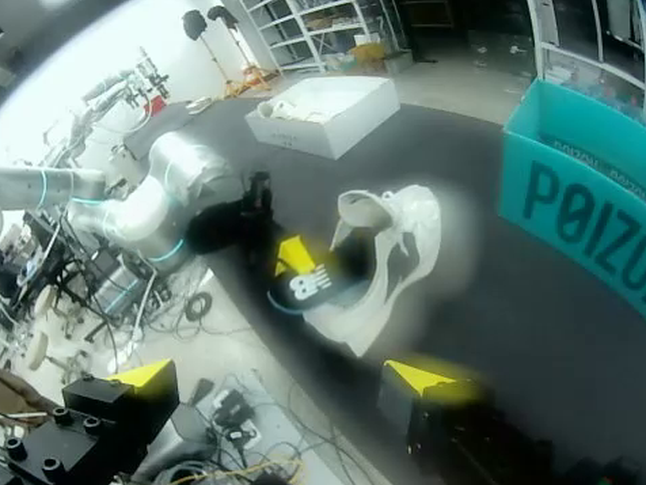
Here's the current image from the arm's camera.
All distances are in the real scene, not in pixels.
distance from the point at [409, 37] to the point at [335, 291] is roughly 456.2 centimetres
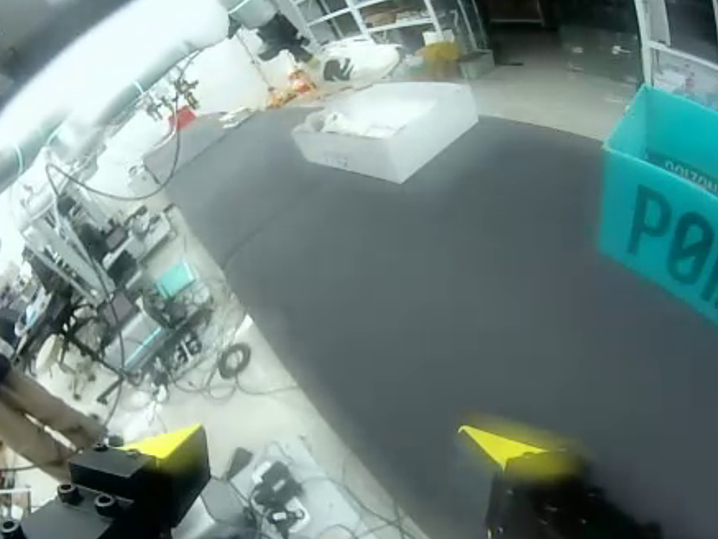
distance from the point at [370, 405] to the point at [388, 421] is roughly 3.2 centimetres
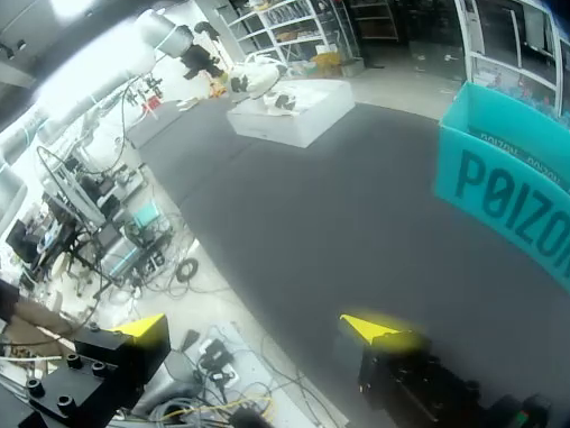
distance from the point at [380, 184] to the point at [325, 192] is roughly 12.4 centimetres
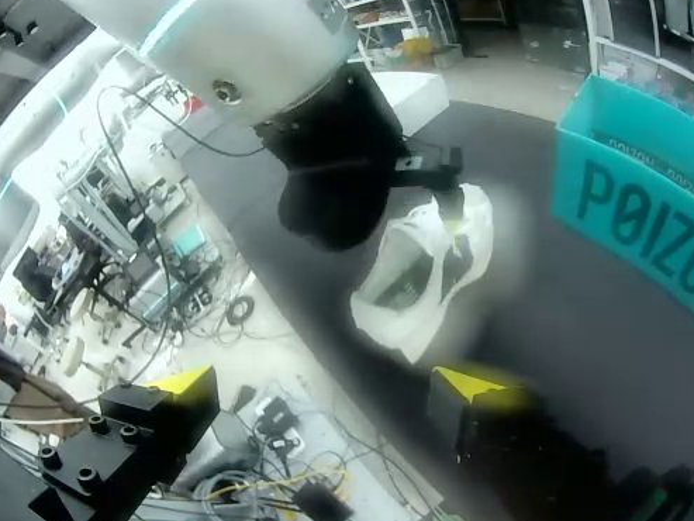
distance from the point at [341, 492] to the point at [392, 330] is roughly 83.8 centimetres
